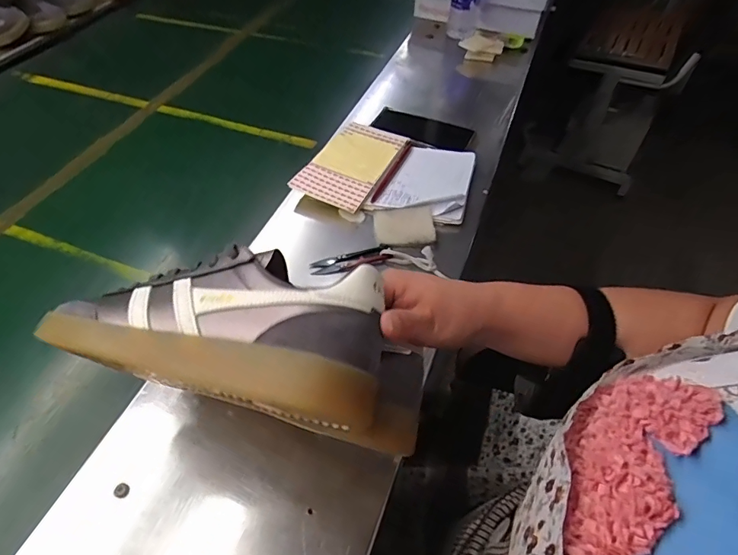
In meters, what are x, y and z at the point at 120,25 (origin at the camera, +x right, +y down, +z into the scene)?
(-0.638, -0.647, 1.112)

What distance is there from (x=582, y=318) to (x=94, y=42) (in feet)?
4.078

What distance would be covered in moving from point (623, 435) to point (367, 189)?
47.7 cm

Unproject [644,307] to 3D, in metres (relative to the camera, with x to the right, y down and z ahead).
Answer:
(0.211, 0.022, 0.359)

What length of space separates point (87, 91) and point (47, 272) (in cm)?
44.7

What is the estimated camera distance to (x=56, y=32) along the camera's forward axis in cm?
98.3

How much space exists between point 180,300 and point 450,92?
0.801 m

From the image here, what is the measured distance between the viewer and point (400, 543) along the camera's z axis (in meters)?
0.504

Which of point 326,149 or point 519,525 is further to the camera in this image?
point 326,149

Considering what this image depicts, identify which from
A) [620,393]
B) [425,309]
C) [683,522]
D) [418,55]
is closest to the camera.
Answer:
[683,522]

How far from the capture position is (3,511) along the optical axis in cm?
40.8

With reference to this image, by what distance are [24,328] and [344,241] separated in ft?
1.506

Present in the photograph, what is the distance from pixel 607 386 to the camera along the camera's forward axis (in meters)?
0.244

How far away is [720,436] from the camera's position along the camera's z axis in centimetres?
19.3

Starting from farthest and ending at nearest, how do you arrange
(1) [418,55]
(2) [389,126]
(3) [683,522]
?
1. (1) [418,55]
2. (2) [389,126]
3. (3) [683,522]

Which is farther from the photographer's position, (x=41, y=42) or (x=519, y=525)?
(x=41, y=42)

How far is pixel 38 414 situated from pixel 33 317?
0.220 metres

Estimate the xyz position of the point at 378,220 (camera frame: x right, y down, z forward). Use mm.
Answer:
(11, -76, 597)

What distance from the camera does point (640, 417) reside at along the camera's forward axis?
0.216 m

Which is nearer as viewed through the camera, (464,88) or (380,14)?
(464,88)

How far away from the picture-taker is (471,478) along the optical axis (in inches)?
21.60

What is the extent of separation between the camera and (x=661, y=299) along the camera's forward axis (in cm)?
36.5

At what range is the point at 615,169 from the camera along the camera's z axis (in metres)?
1.667
